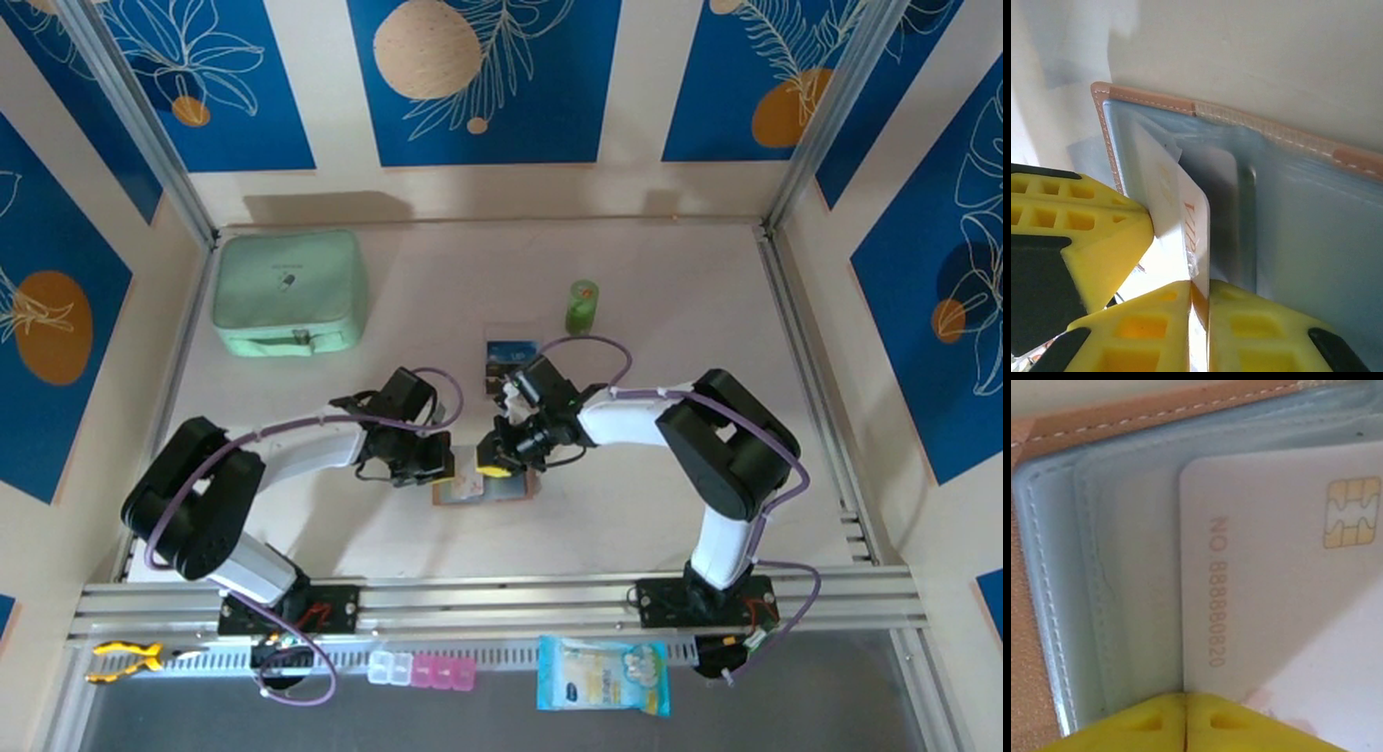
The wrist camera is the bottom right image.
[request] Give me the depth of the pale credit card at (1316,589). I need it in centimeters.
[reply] Roughly 8.8 centimeters.
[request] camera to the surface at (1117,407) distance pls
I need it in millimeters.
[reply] Roughly 70 millimeters.
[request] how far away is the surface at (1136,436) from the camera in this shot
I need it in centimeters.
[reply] Roughly 7.0 centimeters.
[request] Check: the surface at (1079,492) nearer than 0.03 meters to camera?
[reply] No.
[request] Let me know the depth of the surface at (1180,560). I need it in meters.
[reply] Roughly 0.081 meters.
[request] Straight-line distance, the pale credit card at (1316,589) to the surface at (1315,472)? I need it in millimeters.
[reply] Roughly 20 millimeters.
